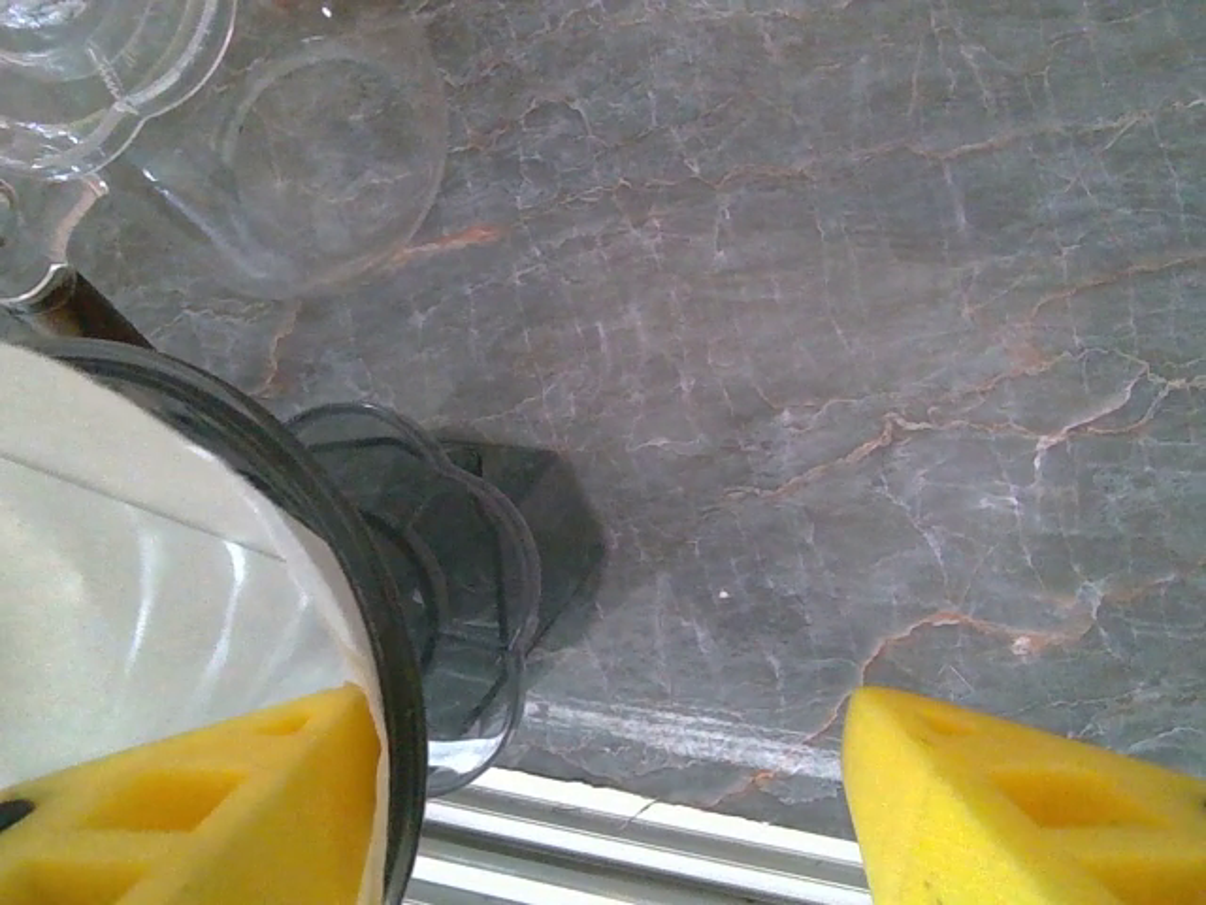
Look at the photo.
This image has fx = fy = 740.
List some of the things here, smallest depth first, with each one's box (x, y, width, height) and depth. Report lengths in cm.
1. white paper coffee filter: [0, 345, 386, 443], 12.9 cm
2. clear glass carafe: [0, 0, 447, 300], 28.0 cm

